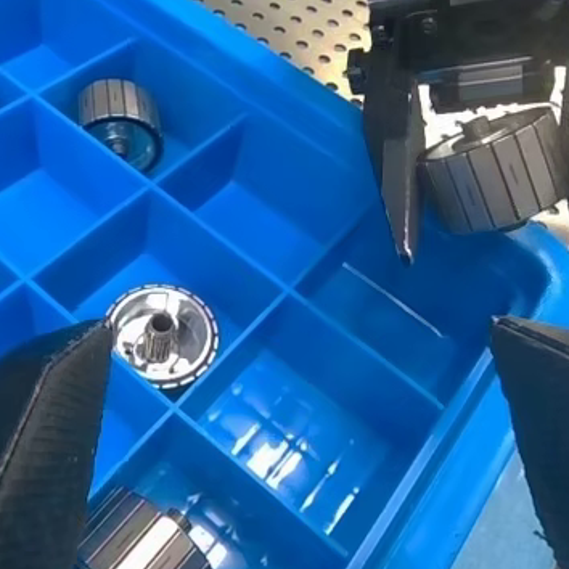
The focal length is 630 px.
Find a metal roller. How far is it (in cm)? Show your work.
Position in the image: (494, 176)
Edges: (483, 118), (503, 229)
Size in the image = sqrt((503 - 483)^2 + (229 - 118)^2) = 113 px
Actual size ≈ 3.2 cm
Depth = focal length * actual size / size in the image = 630 * 3.2 / 113 = 17.8 cm
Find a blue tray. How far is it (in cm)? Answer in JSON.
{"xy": [339, 438], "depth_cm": 20.6}
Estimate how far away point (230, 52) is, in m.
0.230
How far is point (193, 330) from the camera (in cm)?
19.9
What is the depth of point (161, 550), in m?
0.155
